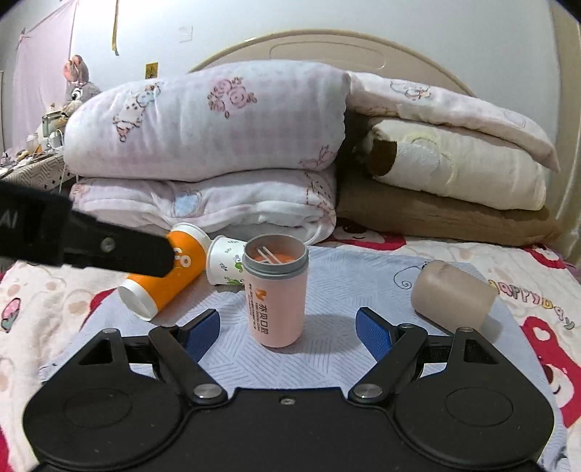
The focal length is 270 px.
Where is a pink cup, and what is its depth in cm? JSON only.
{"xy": [275, 287], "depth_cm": 23.4}
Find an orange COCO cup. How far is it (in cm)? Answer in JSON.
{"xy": [146, 295], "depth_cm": 29.0}
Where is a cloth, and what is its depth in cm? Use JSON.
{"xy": [374, 96], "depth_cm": 46.3}
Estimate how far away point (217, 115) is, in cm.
39.1
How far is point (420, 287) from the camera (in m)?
0.305
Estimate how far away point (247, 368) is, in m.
0.261
